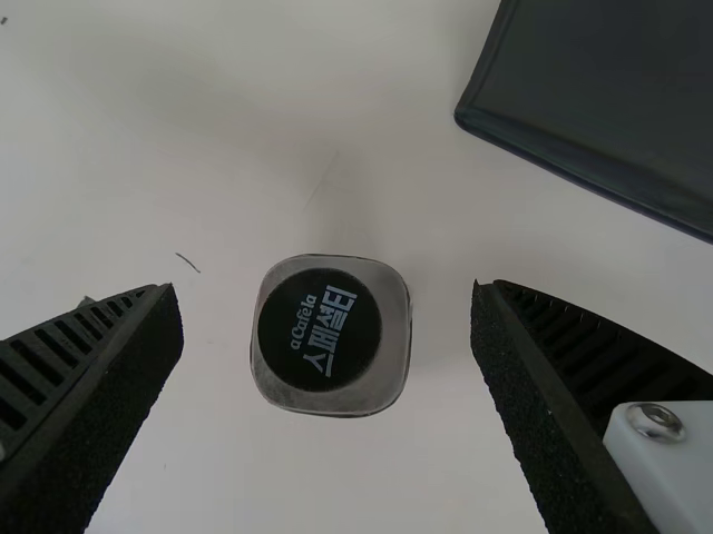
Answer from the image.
Operator: between the bottle near 320,332 and the point at 31,51 which is further from camera
Robot: point at 31,51
Operator: Guess how far the point at 202,249 is from the lens. I need it in inches. Digits only.
Robot: 12.1
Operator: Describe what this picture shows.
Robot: A rounded-square container with a round black top printed with light lettering stands on a white surface between two black gripper fingers, with part of a dark, flat object at the upper right.
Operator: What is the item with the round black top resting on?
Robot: A white surface.
Operator: Straight-line distance, the point at 658,424 to the bottle near 320,332, in inches? Digits only.
Robot: 3.5
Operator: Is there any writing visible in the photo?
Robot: Yes, there is writing visible.
